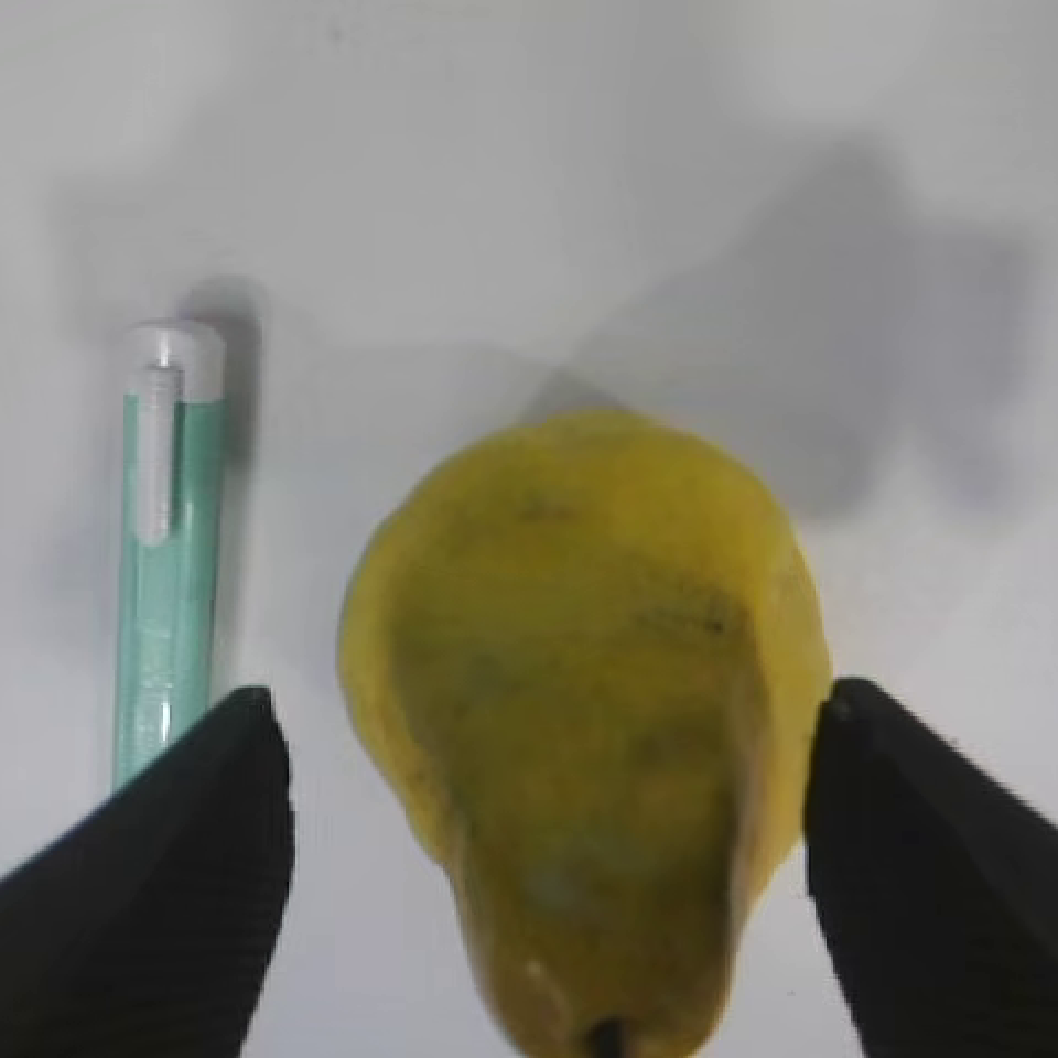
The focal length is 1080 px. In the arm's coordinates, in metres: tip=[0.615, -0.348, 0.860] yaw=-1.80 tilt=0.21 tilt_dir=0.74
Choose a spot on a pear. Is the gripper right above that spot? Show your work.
Pear: pixel (591, 706)
Where the gripper would land: (539, 714)
Offset right in the picture ≈ 0.007 m
Offset up in the picture ≈ 0.006 m
Picture right, in the arm's axes = (cos(yaw), sin(yaw)) = (cos(-1.80), sin(-1.80)) = (-0.227, -0.974)
Picture up, in the arm's axes = (-sin(yaw), cos(yaw)) = (0.974, -0.227)
Move = offset right × picture right + offset up × picture up = 0.007 × (-0.227, -0.974) + 0.006 × (0.974, -0.227) = (0.004, -0.008) m
Goal = tip + move = (0.615, -0.348) + (0.004, -0.008) = (0.619, -0.356) m
Length of the move = √(0.004² + (-0.008)²) = 0.009 m
Lined up (within 0.02 m)? 0.009 < 0.02, so yes
